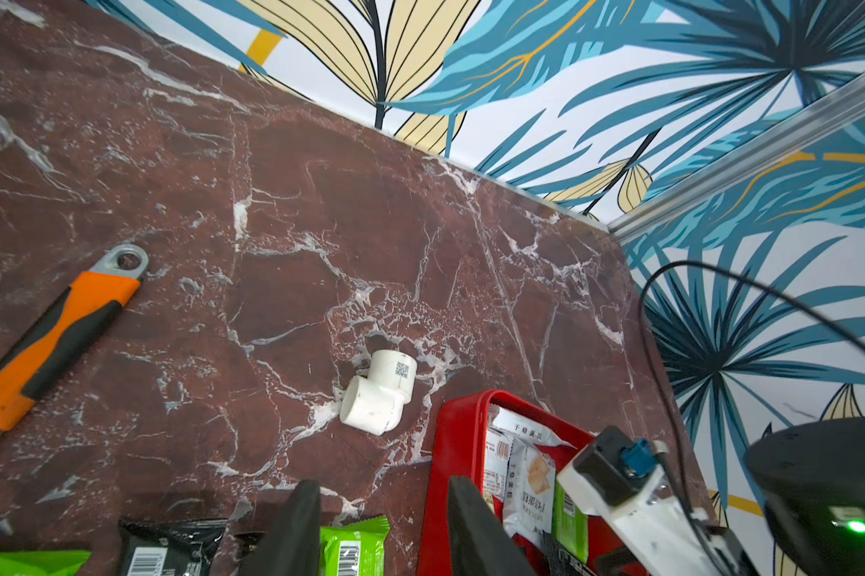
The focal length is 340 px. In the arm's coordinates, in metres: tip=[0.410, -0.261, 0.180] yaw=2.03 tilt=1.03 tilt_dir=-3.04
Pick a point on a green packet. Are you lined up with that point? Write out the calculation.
Green packet: pixel (350, 559)
Spot straight below the gripper: (257, 486)
Error right in the image ≈ 0.062 m
Error up in the image ≈ -0.040 m
Image right, in the arm's axes = (cos(yaw), sin(yaw)) = (cos(2.03), sin(2.03)) = (-0.443, 0.896)
Image up, in the arm's axes = (-sin(yaw), cos(yaw)) = (-0.896, -0.443)
Move = error right × image right + error up × image up = 0.062 × (-0.443, 0.896) + (-0.040) × (-0.896, -0.443) = (0.008, 0.073) m
Target = tip + move = (0.410, -0.261) + (0.008, 0.073) = (0.418, -0.188) m
Length of the move = √(0.008² + 0.073²) = 0.073 m
Lined up (within 0.02 m)? 0.073 ≥ 0.02, so no
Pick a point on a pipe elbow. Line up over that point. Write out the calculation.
Pipe elbow: pixel (380, 391)
Spot straight below the gripper: (257, 486)
Error right in the image ≈ 0.071 m
Error up in the image ≈ 0.058 m
Image right, in the arm's axes = (cos(yaw), sin(yaw)) = (cos(2.03), sin(2.03)) = (-0.443, 0.896)
Image up, in the arm's axes = (-sin(yaw), cos(yaw)) = (-0.896, -0.443)
Move = error right × image right + error up × image up = 0.071 × (-0.443, 0.896) + 0.058 × (-0.896, -0.443) = (-0.083, 0.038) m
Target = tip + move = (0.410, -0.261) + (-0.083, 0.038) = (0.327, -0.223) m
Length of the move = √((-0.083)² + 0.038²) = 0.091 m
Lined up before moving (within 0.02 m)? 0.091 ≥ 0.02, so no
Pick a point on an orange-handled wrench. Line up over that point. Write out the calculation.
Orange-handled wrench: pixel (31, 354)
Spot straight below the gripper: (257, 486)
Error right in the image ≈ -0.129 m
Error up in the image ≈ 0.059 m
Image right, in the arm's axes = (cos(yaw), sin(yaw)) = (cos(2.03), sin(2.03)) = (-0.443, 0.896)
Image up, in the arm's axes = (-sin(yaw), cos(yaw)) = (-0.896, -0.443)
Move = error right × image right + error up × image up = -0.129 × (-0.443, 0.896) + 0.059 × (-0.896, -0.443) = (0.004, -0.142) m
Target = tip + move = (0.410, -0.261) + (0.004, -0.142) = (0.414, -0.403) m
Length of the move = √(0.004² + (-0.142)²) = 0.142 m
Lined up before moving (within 0.02 m)? 0.142 ≥ 0.02, so no
